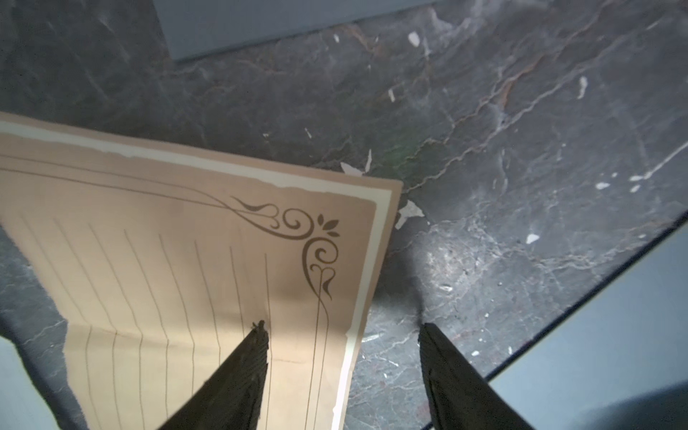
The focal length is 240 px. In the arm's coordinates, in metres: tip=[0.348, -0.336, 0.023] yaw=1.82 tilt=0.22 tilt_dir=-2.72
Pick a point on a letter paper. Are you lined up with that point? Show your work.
Letter paper: at (186, 261)
Where the gripper would land: (343, 333)
Gap right in the picture ≈ -0.061 m
Gap up in the picture ≈ 0.030 m
Picture right, in the arm's axes = (cos(yaw), sin(yaw)) = (cos(1.82), sin(1.82)) = (-0.247, 0.969)
Picture up, in the arm's axes = (-sin(yaw), cos(yaw)) = (-0.969, -0.247)
Move = gap right × picture right + gap up × picture up = -0.061 × (-0.247, 0.969) + 0.030 × (-0.969, -0.247) = (-0.014, -0.067) m
Goal = tip + move = (0.348, -0.336) + (-0.014, -0.067) = (0.334, -0.403) m
Distance to move = √((-0.014)² + (-0.067)²) = 0.068 m
Lined up (within 0.02 m)? 0.068 ≥ 0.02, so no
